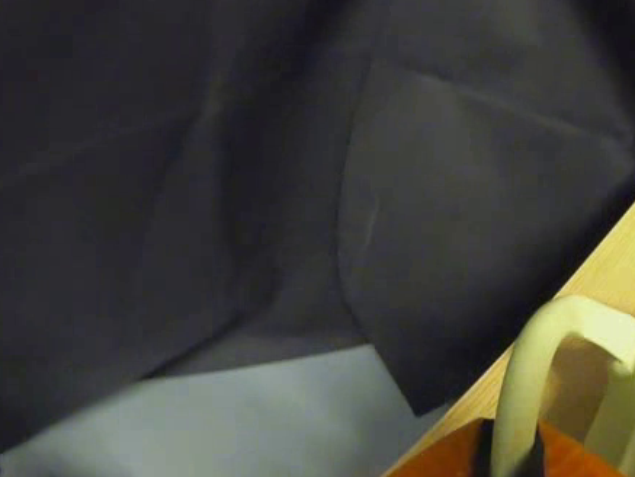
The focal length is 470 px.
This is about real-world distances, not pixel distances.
Input: Give an estimate of the distance between the spot at (512, 160) and the spot at (217, 189).
Output: Somewhere around 403 millimetres.
Input: Determine whether the spot at (417, 300) is positioned farther from the camera than the spot at (217, 189). Answer yes or no.
Output: yes
Input: The spot at (353, 435): less than 2000 millimetres from camera? Answer yes or no.
Output: yes
Input: I wonder if the spot at (249, 141) is further away from the camera than the spot at (241, 258). Answer yes or no.
Output: no
Input: Work out how far the spot at (183, 470) is from the camera's viewpoint.
Output: Depth: 916 millimetres.
Input: i need the depth for the spot at (512, 160)
Output: 594 millimetres, roughly.
